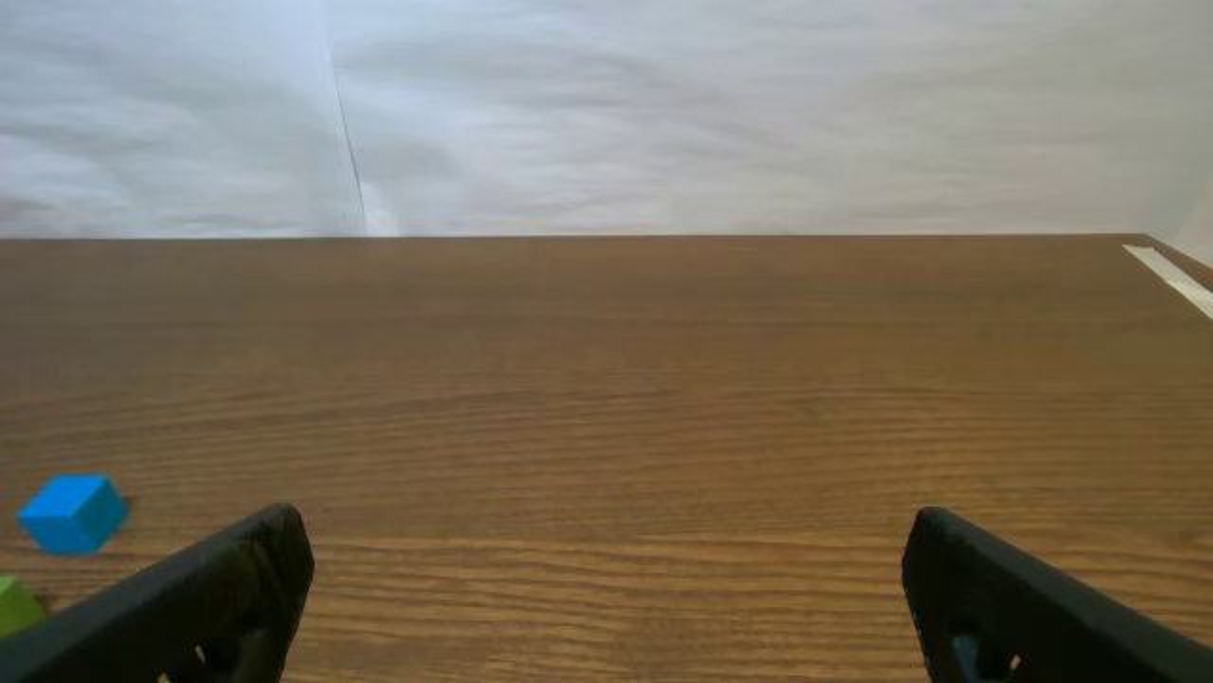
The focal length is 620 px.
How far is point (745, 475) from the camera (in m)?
0.349
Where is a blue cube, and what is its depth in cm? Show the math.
Pixel: (72, 515)
Opposite edges: (47, 486), (105, 541)
Apparent span = √((105 − 47)² + (541 − 486)²) = 80 px
True span ≈ 3.9 cm
Depth = focal length × true span / apparent span = 620 × 3.9 / 80 = 30.2 cm
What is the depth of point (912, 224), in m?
0.632
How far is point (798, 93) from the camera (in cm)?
55.8
